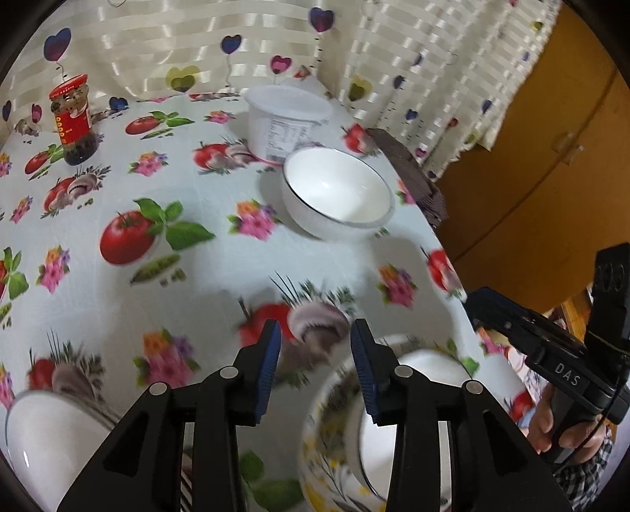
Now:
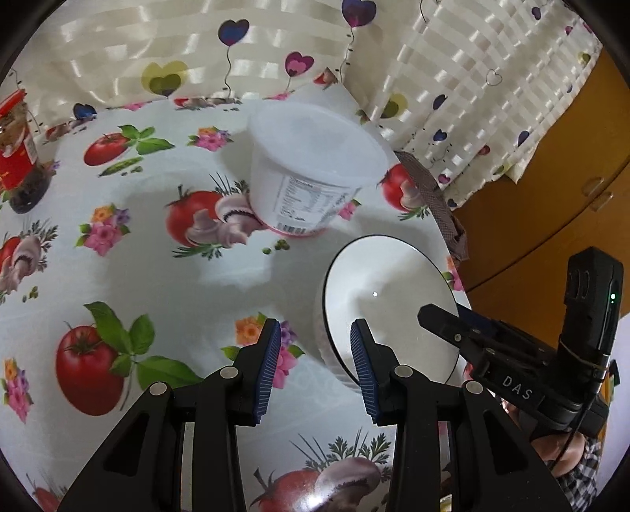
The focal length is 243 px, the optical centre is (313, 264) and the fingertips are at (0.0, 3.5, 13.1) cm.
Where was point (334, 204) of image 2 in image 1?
[299, 136]
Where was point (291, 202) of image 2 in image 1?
[273, 136]
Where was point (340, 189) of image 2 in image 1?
[301, 122]
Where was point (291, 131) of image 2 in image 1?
[270, 98]
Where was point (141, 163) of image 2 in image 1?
[172, 131]
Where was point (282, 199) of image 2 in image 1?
[268, 135]
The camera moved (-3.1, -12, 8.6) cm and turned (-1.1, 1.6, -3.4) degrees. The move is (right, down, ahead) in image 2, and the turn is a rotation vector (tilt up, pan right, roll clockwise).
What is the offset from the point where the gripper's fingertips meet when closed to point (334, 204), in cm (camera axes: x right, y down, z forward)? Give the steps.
In image 1: (299, 136)
Lens distortion: too large to triangulate
Depth by eye ≈ 18.4 cm
Right of the camera = (x - centre x) · depth / focal length = (334 - 313) · 18.4 / 243 = 1.6 cm
Down from the camera = (y - centre y) · depth / focal length = (204 - 264) · 18.4 / 243 = -4.5 cm
From the fingertips = (right, down, depth) - fingertips = (1.6, -4.5, 18.4) - (0.0, 3.5, 13.1) = (1.6, -8.0, 5.3) cm
Between the fingers? no
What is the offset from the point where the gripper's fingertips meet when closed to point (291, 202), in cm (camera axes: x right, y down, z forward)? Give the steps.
In image 1: (273, 136)
Lens distortion: too large to triangulate
Depth by eye ≈ 17.8 cm
Right of the camera = (x - centre x) · depth / focal length = (291 - 313) · 17.8 / 243 = -1.6 cm
Down from the camera = (y - centre y) · depth / focal length = (202 - 264) · 17.8 / 243 = -4.5 cm
From the fingertips = (right, down, depth) - fingertips = (-1.6, -4.5, 17.8) - (0.0, 3.5, 13.1) = (-1.6, -8.0, 4.7) cm
Between the fingers? no
